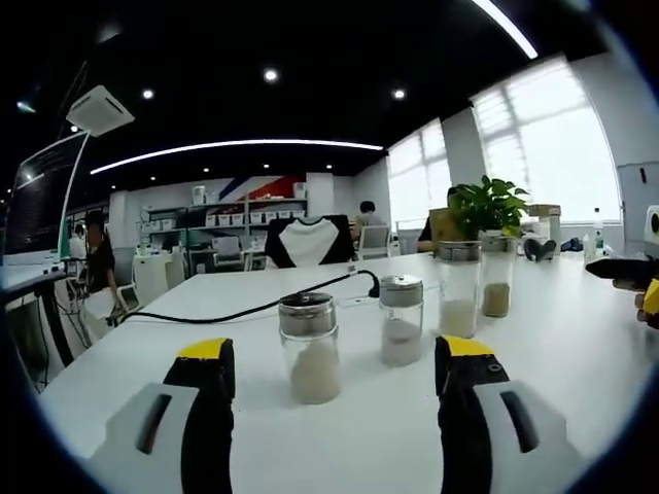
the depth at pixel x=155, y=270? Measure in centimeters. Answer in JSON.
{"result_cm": 221.0}
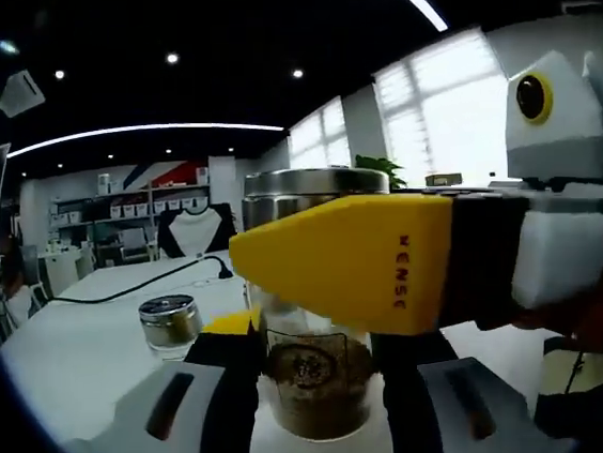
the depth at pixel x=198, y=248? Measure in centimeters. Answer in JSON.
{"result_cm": 112.0}
